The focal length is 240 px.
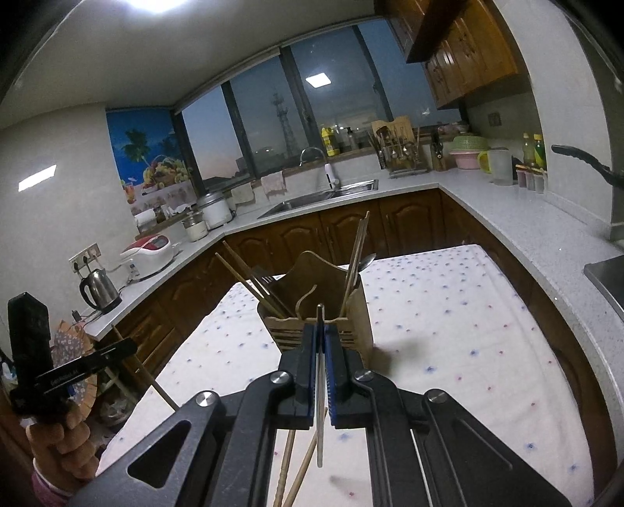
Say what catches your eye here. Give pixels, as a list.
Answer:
- thin metal utensil handle (319, 390)

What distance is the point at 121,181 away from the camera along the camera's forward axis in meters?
1.377

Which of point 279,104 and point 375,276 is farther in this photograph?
point 279,104

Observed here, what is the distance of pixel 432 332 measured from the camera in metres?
0.367

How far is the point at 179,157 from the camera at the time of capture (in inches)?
79.44

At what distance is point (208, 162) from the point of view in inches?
84.02

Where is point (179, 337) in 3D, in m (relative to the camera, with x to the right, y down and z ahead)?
(-0.762, 0.387, 1.137)

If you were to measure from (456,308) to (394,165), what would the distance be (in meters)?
1.348

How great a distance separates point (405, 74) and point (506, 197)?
1.463 metres

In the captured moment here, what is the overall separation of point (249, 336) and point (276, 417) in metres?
0.487

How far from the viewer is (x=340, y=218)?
137.0 centimetres

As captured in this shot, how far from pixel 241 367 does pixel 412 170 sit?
62.54 inches

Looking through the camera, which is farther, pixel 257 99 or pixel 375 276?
pixel 257 99

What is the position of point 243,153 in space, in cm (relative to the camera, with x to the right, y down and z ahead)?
(-70.2, -108.0, 202.5)

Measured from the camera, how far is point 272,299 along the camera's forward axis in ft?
1.203

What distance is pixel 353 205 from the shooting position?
131.8 cm

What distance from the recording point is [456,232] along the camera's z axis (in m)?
0.975
